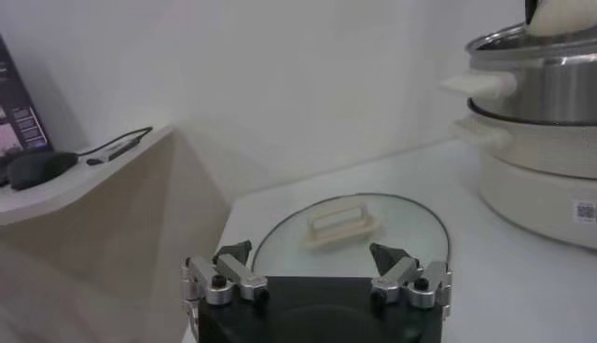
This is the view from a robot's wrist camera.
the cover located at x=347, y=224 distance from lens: 43.2cm.
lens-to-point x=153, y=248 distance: 77.1cm.
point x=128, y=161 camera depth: 46.6cm.
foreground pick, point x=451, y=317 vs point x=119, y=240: Point x=451, y=317.
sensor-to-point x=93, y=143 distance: 66.5cm.
